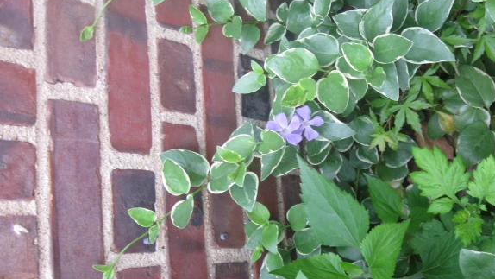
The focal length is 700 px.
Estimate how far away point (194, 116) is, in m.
0.724
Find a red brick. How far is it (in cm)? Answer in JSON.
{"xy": [75, 211], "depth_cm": 62.3}
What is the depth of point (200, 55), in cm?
74.0
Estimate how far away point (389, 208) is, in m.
0.744
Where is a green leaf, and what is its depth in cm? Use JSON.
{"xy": [331, 211], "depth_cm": 68.6}
